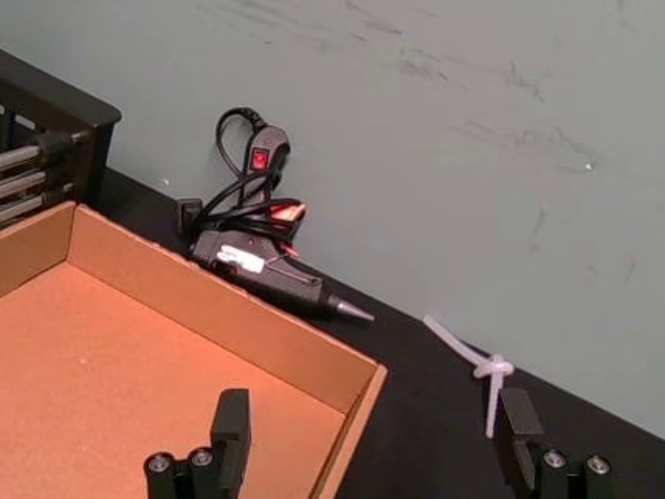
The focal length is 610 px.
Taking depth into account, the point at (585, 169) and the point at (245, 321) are 9 inches apart.
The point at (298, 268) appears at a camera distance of 15 inches.
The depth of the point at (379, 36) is 14 inches.
